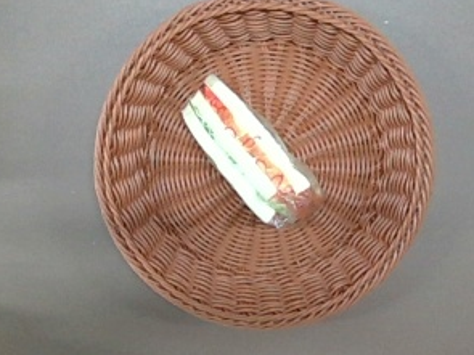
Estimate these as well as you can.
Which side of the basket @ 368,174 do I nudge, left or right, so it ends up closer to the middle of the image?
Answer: right
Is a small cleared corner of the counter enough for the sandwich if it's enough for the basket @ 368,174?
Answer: yes
